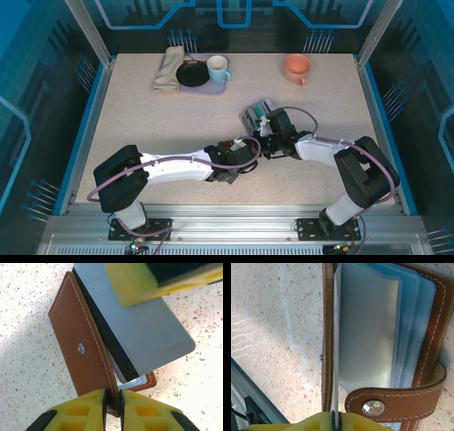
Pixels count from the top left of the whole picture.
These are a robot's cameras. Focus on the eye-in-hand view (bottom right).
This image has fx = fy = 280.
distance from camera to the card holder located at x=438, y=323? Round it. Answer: I'd estimate 12 centimeters.
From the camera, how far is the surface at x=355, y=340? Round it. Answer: Roughly 13 centimeters.
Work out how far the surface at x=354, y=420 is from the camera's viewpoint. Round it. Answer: The depth is 8 centimeters.
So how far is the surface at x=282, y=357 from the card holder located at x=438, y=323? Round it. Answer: Approximately 23 centimeters.
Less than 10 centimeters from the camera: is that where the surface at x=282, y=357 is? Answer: No
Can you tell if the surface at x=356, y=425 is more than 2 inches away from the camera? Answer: Yes
